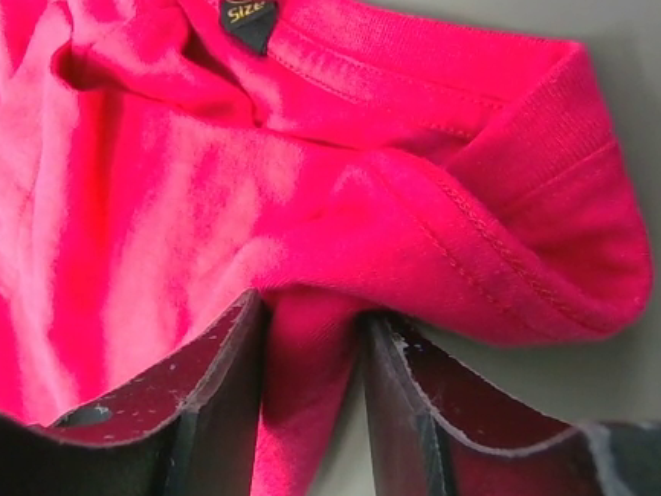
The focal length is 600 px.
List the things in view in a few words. pinkish-red shirt, black tag, gripper fingers, grey surface
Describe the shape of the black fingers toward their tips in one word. Tapered
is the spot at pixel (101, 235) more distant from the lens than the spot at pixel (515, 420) yes
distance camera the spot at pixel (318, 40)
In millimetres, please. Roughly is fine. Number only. 134
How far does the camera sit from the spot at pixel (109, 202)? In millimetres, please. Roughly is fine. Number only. 172
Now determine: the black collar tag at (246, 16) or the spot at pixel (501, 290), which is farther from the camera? black collar tag at (246, 16)
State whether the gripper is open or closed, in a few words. partly open, fabric between the fingers
